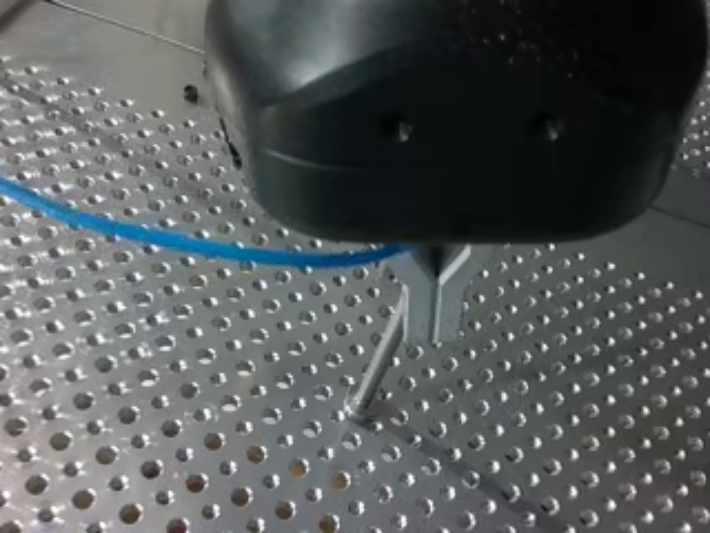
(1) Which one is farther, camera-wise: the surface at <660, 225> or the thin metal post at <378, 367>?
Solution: surface at <660, 225>
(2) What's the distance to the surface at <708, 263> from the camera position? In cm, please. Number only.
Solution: 44.7
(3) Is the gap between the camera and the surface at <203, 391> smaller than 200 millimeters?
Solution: no
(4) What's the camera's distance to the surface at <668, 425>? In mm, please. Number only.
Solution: 359
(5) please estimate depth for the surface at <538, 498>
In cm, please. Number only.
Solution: 31.8
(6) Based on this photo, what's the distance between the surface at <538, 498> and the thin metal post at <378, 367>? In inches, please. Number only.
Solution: 4.1
